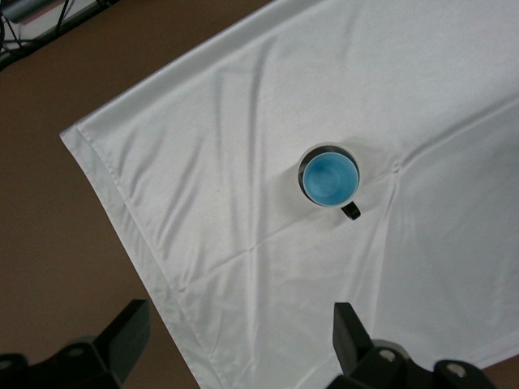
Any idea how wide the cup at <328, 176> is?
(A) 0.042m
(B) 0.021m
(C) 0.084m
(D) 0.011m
(C)
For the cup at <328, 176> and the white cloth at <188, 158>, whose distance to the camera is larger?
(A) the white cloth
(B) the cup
(A)
